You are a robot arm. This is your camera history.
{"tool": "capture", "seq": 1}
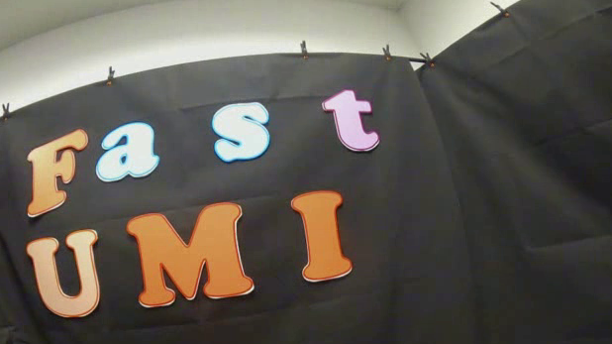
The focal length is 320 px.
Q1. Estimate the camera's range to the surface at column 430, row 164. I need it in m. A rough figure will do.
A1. 1.23 metres.

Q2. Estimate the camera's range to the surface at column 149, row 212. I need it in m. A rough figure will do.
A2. 0.95 metres.

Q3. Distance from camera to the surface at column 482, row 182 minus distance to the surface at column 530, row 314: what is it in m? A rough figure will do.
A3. 0.30 metres.

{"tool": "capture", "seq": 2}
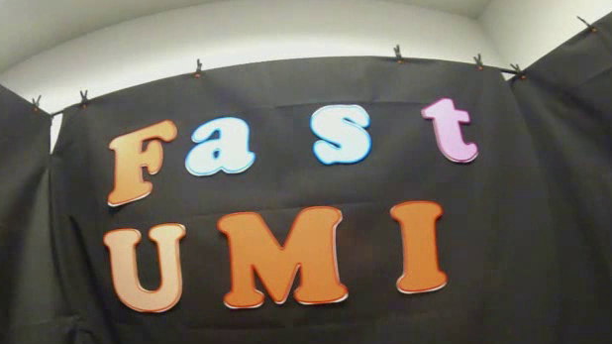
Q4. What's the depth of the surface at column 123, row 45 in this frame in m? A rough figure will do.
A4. 1.45 metres.

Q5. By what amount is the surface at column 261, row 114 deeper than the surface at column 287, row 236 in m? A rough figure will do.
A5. 0.18 metres.

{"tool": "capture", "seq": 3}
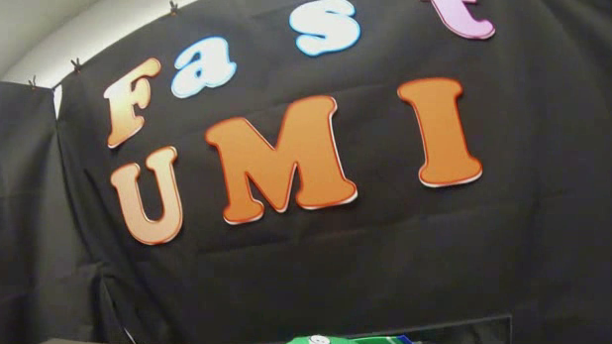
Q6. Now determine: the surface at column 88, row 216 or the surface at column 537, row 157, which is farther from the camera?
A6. The surface at column 88, row 216.

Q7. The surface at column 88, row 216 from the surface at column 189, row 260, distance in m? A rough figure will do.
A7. 0.51 metres.

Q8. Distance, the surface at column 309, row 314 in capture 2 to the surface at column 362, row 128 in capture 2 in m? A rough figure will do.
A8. 0.73 metres.

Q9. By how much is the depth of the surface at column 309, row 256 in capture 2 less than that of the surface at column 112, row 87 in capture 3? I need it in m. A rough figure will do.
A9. 0.14 metres.

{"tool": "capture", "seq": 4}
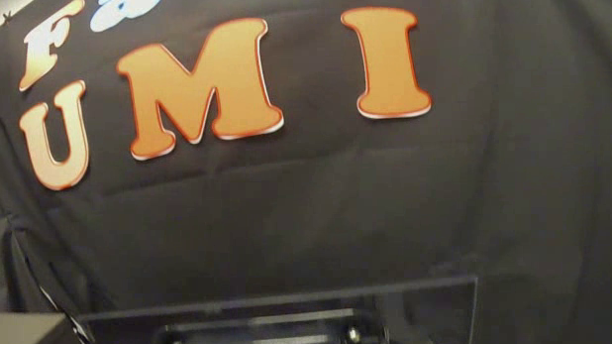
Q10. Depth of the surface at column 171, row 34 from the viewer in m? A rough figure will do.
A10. 0.68 metres.

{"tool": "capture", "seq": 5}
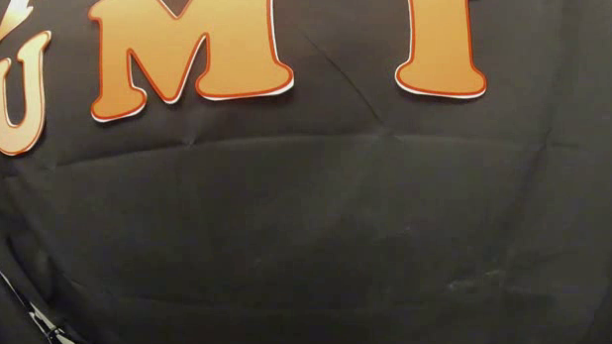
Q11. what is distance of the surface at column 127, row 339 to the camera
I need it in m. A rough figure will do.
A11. 0.74 metres.

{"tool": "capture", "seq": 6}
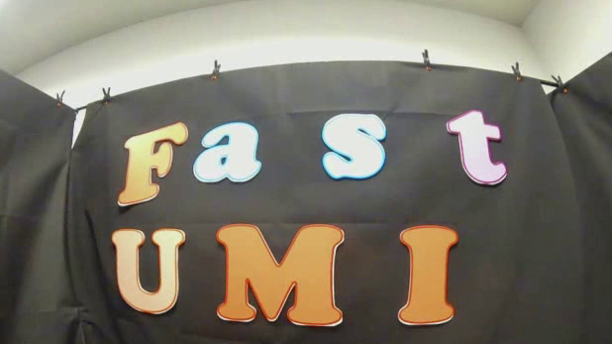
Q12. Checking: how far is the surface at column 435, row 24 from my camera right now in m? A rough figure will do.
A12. 1.37 metres.

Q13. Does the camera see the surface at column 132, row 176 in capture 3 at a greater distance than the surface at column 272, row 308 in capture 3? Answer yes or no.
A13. Yes.

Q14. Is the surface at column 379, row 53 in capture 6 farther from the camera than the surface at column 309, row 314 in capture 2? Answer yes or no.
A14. Yes.

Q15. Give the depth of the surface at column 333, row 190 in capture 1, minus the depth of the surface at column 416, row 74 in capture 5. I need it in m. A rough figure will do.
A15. 0.61 metres.

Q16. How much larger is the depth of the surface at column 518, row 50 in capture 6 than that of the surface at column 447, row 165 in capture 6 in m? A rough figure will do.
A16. 0.35 metres.

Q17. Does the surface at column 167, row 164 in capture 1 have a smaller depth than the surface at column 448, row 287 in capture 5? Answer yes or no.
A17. No.

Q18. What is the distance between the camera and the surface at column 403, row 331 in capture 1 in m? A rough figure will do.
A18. 0.94 metres.

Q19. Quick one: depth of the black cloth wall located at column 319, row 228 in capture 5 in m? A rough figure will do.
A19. 0.56 metres.

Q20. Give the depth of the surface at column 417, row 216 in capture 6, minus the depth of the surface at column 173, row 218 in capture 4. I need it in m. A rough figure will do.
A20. 0.12 metres.

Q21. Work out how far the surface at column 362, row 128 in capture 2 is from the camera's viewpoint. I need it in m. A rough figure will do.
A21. 1.11 metres.

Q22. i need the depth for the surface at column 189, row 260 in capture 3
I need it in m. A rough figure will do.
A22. 0.94 metres.

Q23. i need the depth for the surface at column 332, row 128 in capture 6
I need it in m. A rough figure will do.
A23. 1.04 metres.

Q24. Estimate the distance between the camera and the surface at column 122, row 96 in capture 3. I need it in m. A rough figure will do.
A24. 1.05 metres.

